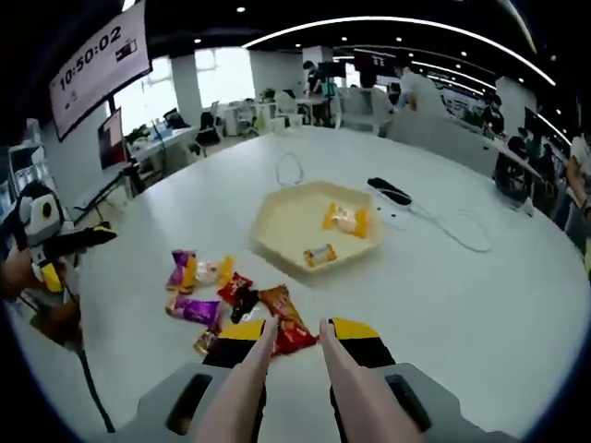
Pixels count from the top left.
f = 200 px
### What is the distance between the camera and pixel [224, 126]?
4143 mm

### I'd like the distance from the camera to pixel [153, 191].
519 mm

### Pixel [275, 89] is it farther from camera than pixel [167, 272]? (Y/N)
Y

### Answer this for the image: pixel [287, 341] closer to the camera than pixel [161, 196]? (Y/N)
Y

